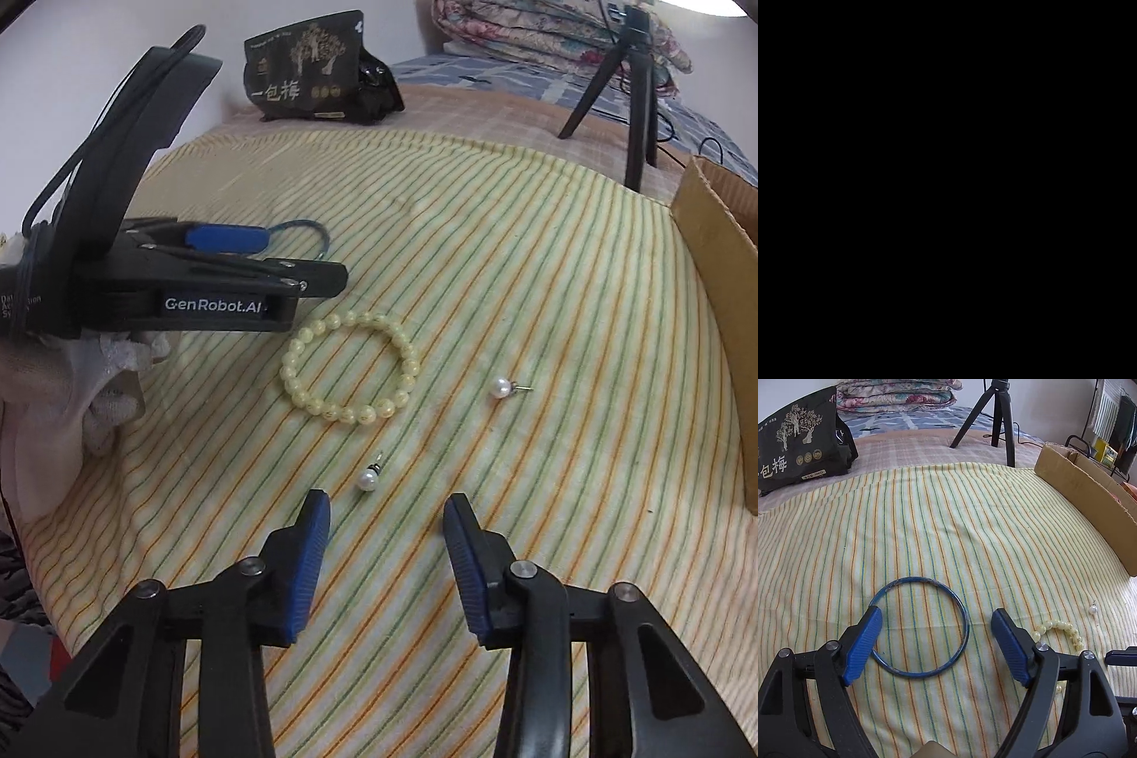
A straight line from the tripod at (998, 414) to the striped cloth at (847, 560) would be 0.38 m long.
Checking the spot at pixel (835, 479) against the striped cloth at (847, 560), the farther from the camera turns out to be the spot at pixel (835, 479).
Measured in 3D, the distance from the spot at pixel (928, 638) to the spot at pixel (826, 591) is 0.08 m.
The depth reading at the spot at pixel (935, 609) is 0.12 m.
